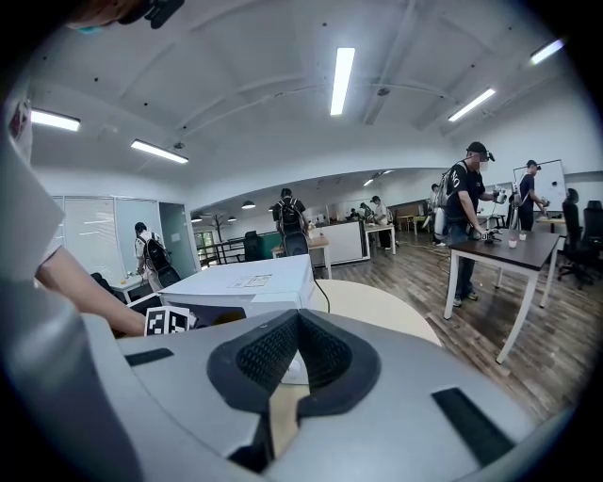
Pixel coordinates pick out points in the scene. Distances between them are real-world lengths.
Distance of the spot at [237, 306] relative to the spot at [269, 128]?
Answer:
Somewhere around 13.9 feet.
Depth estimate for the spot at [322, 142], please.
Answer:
Somewhere near 10.1 feet.
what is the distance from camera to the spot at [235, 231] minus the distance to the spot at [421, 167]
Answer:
8.7 feet more distance.
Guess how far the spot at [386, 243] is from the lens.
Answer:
I'd say 13.1 feet.
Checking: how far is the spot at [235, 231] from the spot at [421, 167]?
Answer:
Roughly 21.7 feet in a straight line.
